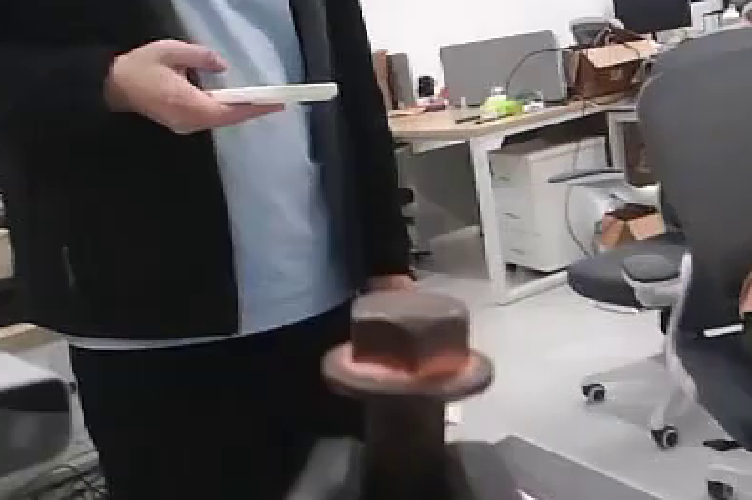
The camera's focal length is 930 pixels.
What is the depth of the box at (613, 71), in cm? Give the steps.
Actual size ~ 18.3 cm
Endpoints: (609, 44), (617, 91)
Apparent size = sqrt((617 - 609)**2 + (91 - 44)**2) = 48 px
Depth = focal length * actual size / apparent size = 930 * 18.3 / 48 = 354.6 cm
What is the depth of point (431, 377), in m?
0.107
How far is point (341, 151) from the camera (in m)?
1.123
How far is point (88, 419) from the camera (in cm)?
110.6
